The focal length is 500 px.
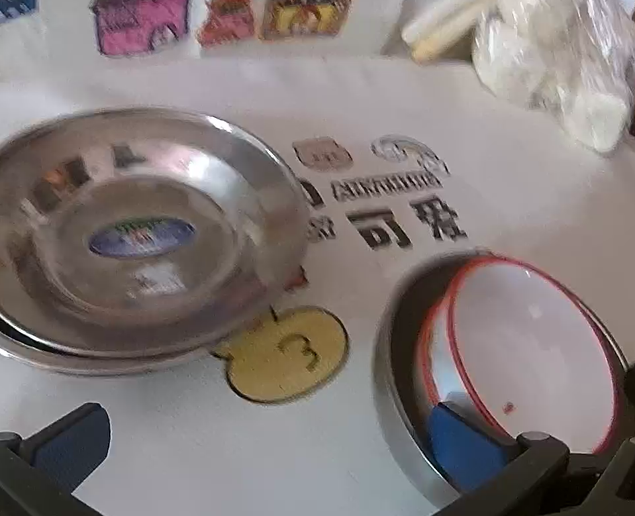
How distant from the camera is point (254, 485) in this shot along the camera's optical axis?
0.562 feet

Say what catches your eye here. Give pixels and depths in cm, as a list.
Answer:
- steel bowl (396, 401): 15.5 cm

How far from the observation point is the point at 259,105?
1.141 feet

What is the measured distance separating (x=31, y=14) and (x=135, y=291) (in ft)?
0.779

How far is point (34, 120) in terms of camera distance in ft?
0.912

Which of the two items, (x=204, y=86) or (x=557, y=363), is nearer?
(x=557, y=363)

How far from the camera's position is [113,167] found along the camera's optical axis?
24.6 centimetres

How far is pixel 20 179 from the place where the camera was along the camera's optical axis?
0.698 ft

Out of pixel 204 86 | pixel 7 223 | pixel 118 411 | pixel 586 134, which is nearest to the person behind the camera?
pixel 118 411

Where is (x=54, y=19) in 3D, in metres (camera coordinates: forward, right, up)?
(0.292, -0.184, 0.177)

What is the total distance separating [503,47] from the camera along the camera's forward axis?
0.443m

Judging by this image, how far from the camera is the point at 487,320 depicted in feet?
0.606

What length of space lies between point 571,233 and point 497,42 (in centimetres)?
21.9

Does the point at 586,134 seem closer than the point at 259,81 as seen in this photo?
No

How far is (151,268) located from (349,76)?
0.908 ft

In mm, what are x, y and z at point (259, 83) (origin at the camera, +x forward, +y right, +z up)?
(367, -43, 136)

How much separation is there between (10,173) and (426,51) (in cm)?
39.6

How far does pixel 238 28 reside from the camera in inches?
14.79
